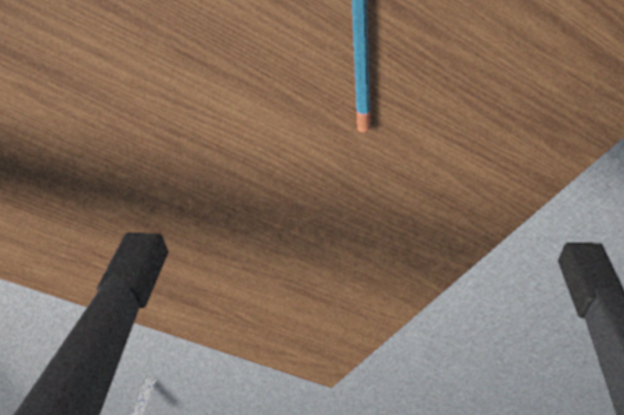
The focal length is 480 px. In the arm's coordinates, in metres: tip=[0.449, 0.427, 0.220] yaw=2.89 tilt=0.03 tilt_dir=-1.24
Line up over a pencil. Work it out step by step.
Pencil: at (360, 4)
Where the gripper would land: (373, 21)
Offset right in the picture ≈ -0.007 m
Offset up in the picture ≈ 0.012 m
Picture right, in the arm's axes = (cos(yaw), sin(yaw)) = (cos(2.89), sin(2.89)) = (-0.969, 0.249)
Picture up, in the arm's axes = (-sin(yaw), cos(yaw)) = (-0.249, -0.969)
Move = offset right × picture right + offset up × picture up = -0.007 × (-0.969, 0.249) + 0.012 × (-0.249, -0.969) = (0.004, -0.013) m
New position = tip + move = (0.449, 0.427) + (0.004, -0.013) = (0.453, 0.414) m
Distance to move = √(0.004² + (-0.013)²) = 0.014 m
Lined up already (within 0.02 m)? 0.014 < 0.02, so yes
